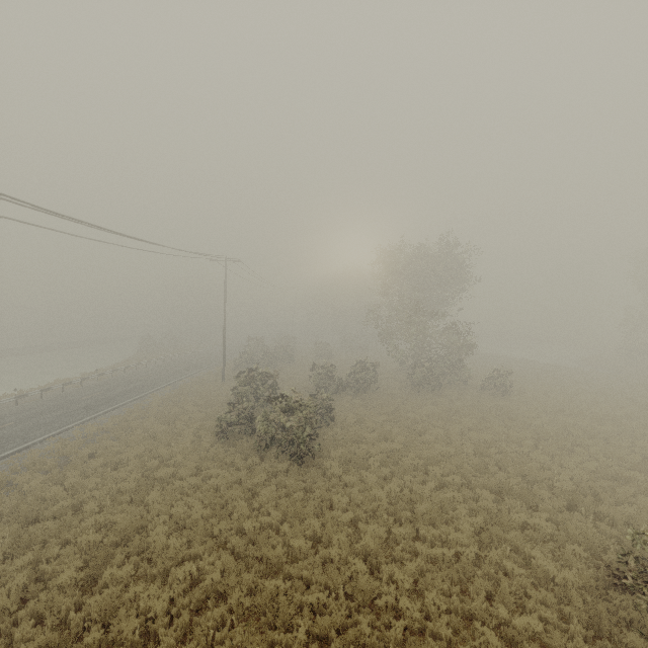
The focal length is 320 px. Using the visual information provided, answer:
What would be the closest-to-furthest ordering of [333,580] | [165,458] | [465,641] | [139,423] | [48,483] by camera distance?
[465,641] → [333,580] → [48,483] → [165,458] → [139,423]

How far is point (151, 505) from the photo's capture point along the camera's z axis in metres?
11.8

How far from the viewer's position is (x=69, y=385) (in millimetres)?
30938

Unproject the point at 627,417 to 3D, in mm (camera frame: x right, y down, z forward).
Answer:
(19552, 6039, 20891)

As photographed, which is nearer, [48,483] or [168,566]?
[168,566]

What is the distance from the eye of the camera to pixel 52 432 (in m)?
18.6

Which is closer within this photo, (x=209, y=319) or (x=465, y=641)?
(x=465, y=641)

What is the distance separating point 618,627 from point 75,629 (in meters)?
11.6

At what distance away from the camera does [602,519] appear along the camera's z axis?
10961 mm

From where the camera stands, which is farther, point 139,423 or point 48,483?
point 139,423

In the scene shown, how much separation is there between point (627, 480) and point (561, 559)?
276 inches

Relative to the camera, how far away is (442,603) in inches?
300

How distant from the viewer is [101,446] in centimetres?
1686

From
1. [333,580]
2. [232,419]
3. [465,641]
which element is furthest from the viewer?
[232,419]
